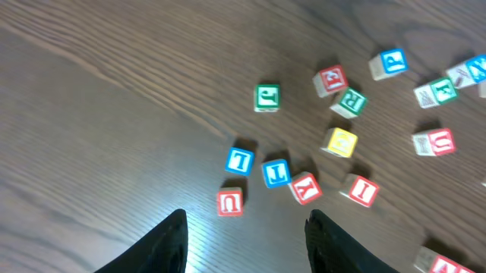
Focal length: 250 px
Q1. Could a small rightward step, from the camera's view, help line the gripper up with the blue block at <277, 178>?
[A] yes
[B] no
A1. A

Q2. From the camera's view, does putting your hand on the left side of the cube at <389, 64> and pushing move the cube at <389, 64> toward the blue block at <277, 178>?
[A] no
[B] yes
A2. A

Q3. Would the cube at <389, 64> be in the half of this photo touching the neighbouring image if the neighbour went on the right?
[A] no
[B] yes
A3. B

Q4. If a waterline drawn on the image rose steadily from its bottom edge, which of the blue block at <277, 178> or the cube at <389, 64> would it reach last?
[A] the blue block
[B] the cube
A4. B

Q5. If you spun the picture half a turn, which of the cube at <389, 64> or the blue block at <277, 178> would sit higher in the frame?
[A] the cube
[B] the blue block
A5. B

